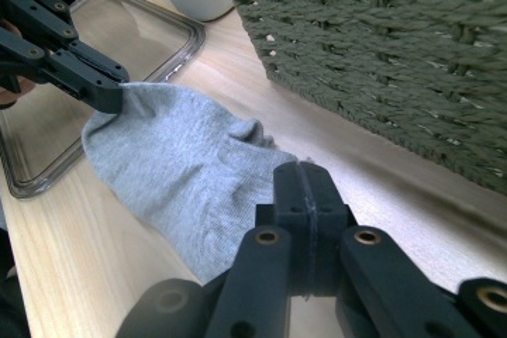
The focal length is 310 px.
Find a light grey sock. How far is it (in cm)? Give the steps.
Location: (185, 159)
Edges: (136, 215), (234, 117)
Span in pixels = sqrt((234 - 136)^2 + (215 - 117)^2) = 139 px
True span: about 7.9 cm
Depth = focal length * true span / span in pixels = 310 * 7.9 / 139 = 17.6 cm
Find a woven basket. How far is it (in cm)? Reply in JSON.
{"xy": [442, 72], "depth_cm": 9.7}
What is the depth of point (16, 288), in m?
0.281
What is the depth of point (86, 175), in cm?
22.1
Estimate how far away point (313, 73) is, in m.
0.157
